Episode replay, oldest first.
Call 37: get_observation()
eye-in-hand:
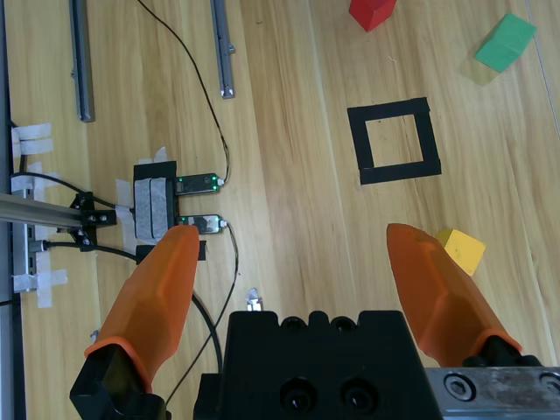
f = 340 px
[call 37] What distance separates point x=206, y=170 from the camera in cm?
44.0
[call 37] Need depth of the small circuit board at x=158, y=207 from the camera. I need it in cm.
41.7
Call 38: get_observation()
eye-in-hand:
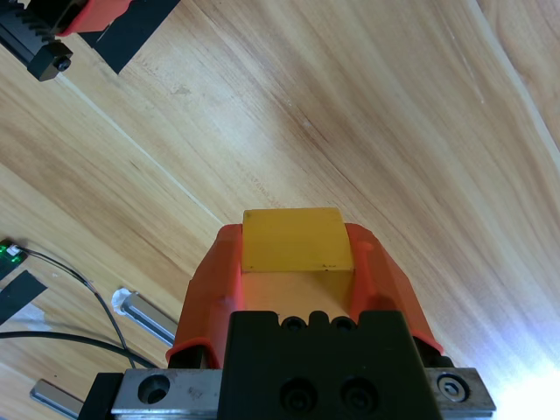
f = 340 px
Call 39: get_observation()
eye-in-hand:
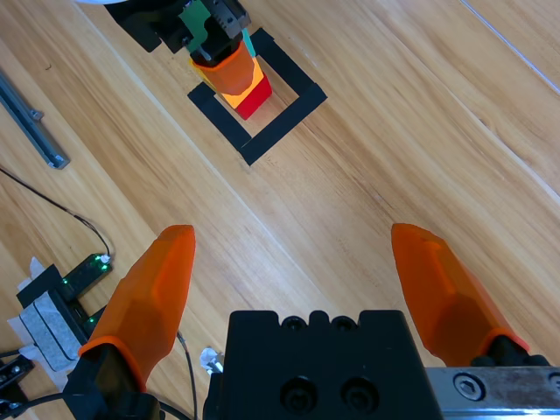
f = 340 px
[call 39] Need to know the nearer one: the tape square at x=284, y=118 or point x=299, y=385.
point x=299, y=385
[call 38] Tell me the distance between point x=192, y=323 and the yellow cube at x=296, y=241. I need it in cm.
5.2
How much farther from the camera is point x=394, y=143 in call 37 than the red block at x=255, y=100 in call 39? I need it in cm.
11.0
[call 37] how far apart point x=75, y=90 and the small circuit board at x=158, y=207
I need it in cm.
20.8
